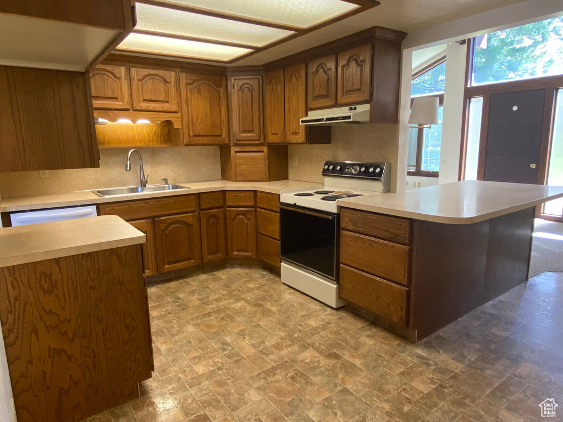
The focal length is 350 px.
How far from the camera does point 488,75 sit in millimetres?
6164

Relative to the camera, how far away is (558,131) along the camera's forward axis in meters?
5.55

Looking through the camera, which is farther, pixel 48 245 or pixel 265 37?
pixel 265 37

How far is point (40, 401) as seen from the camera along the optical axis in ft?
5.22

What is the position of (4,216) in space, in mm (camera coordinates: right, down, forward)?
(-2121, 40, 2709)

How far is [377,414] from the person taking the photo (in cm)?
173

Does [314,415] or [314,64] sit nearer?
[314,415]

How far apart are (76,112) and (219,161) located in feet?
9.44

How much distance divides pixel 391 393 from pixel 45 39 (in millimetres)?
2172

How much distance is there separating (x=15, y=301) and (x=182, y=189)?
2064 mm

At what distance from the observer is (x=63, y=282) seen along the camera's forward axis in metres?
1.60

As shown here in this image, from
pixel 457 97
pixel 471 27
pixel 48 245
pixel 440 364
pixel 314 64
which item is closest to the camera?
pixel 48 245

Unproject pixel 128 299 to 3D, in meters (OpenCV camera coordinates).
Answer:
(-0.77, 0.44, 1.77)

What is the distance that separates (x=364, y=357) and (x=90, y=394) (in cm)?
152

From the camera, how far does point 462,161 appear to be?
22.1 ft

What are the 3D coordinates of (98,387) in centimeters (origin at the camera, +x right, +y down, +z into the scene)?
(-90, 87, 174)

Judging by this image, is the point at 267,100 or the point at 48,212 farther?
the point at 267,100

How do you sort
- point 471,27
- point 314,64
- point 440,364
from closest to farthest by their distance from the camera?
point 440,364
point 471,27
point 314,64

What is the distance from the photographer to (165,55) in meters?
3.35

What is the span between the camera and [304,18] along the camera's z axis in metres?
2.59

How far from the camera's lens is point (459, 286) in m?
2.59

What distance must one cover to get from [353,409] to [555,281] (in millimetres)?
2719

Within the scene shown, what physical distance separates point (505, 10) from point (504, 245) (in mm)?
1771
